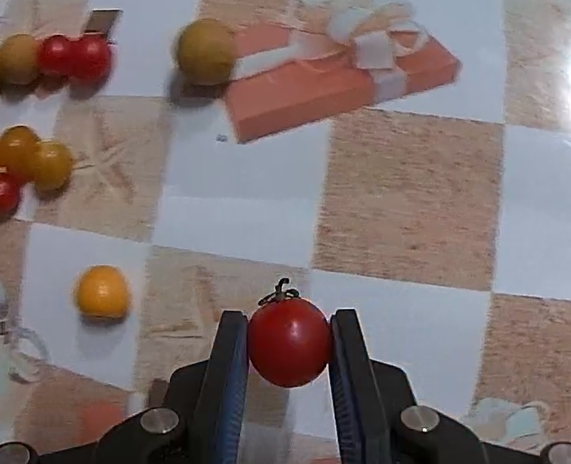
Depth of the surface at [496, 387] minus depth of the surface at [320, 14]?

Looks like -29 millimetres.

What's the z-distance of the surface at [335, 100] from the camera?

Estimated at 186 millimetres.

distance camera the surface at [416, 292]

The depth is 172 millimetres.

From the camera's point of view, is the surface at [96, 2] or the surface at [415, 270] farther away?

The surface at [96, 2] is more distant.

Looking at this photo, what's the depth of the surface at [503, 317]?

Looks like 165 millimetres.

